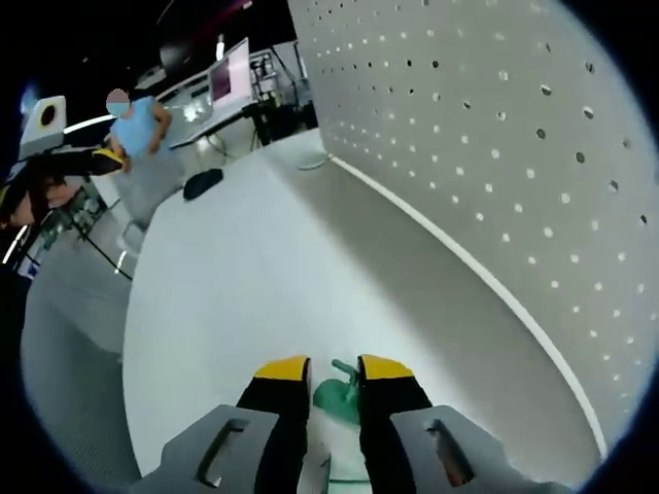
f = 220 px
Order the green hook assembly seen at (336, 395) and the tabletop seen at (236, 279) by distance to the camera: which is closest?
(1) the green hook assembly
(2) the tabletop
1
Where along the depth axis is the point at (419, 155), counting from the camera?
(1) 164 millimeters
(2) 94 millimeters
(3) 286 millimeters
1
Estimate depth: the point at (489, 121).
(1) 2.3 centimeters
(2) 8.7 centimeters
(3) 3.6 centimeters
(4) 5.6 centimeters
2
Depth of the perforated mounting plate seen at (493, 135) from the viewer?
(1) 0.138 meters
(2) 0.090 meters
2
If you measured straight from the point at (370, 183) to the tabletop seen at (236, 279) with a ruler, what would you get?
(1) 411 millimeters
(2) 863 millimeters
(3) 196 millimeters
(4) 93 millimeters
3
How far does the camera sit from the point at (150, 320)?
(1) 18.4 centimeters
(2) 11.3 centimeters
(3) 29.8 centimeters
1
